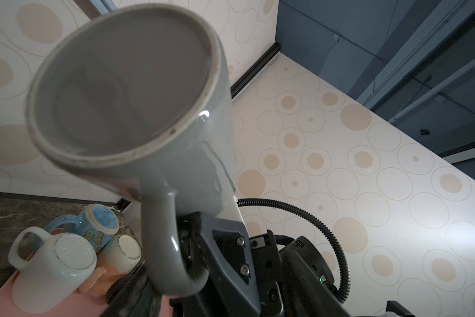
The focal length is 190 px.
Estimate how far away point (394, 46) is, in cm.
228.3
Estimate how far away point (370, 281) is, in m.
0.589
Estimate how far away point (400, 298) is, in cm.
56.4
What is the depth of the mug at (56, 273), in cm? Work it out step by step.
Real size ~ 12.4 cm
Opposite edges: (14, 266), (86, 279)
Size in the image = sqrt((86 - 14)**2 + (279 - 266)**2) = 73 px
Distance from the camera = focal length * real size / size in the image = 190 * 12.4 / 73 = 32.3 cm
